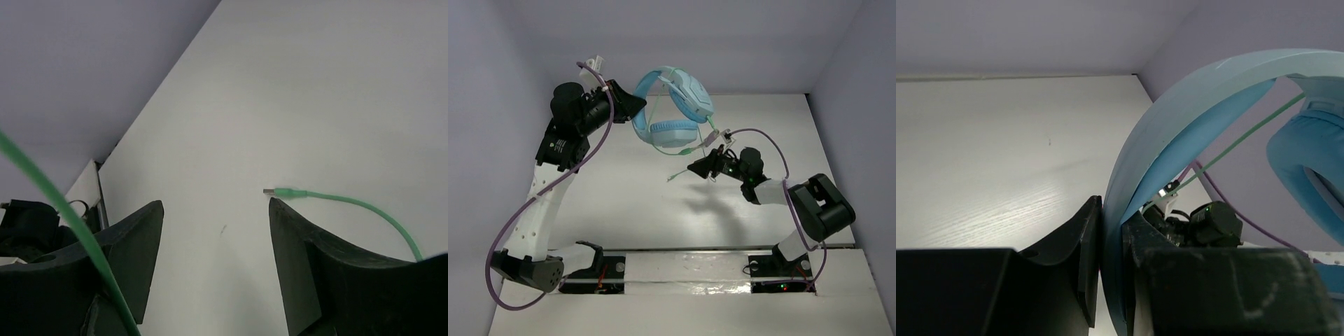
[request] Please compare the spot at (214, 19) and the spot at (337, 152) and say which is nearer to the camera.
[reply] I'd say the spot at (337, 152).
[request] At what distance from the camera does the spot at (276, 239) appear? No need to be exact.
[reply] The spot at (276, 239) sits about 13 centimetres away.
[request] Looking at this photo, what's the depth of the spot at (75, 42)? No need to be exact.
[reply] 58 centimetres, roughly.
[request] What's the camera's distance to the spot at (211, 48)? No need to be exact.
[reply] Estimated at 53 centimetres.
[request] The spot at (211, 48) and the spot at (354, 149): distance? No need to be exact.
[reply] They're about 38 centimetres apart.
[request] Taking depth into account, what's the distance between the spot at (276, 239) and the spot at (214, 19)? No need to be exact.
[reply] Looks like 57 centimetres.
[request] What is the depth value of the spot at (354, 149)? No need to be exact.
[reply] I'd say 25 centimetres.
